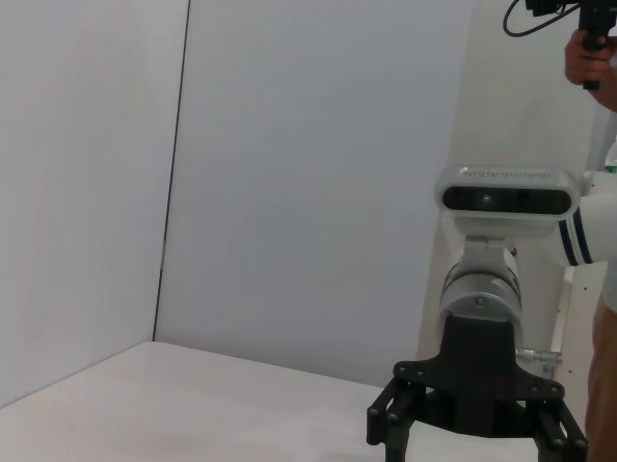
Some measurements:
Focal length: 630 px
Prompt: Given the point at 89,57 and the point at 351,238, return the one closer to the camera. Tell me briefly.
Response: Going with the point at 89,57.

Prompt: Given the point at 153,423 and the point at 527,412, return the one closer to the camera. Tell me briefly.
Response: Going with the point at 527,412.

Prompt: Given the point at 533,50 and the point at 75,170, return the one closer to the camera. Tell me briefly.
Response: Going with the point at 75,170.

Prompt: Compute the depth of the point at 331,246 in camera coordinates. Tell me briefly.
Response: Estimated at 87.9 cm.

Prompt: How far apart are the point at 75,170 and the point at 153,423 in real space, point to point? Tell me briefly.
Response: About 27.9 cm apart.

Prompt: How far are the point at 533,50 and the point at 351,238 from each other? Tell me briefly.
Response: 98.8 cm

